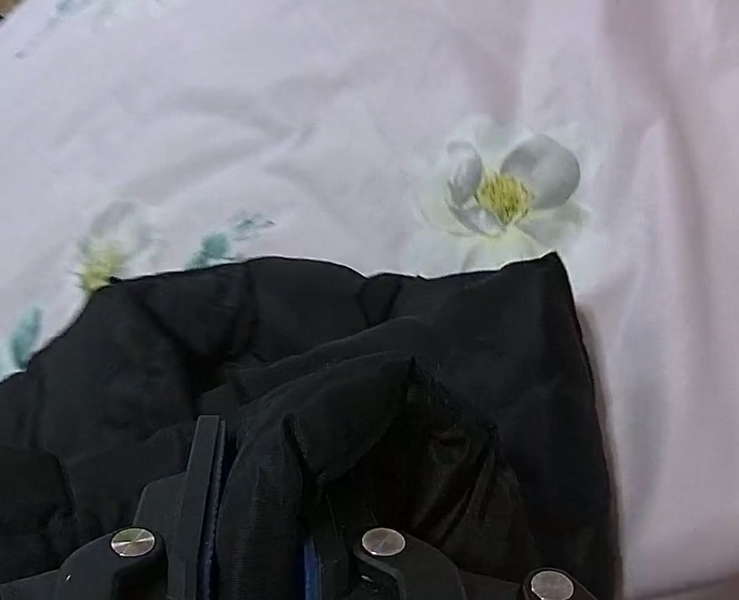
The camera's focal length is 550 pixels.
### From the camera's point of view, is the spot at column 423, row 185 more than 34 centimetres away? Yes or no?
no

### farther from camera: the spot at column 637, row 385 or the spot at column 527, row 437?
the spot at column 637, row 385

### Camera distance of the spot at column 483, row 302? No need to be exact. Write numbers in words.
eighteen centimetres

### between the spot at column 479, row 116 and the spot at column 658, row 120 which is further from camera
the spot at column 479, row 116

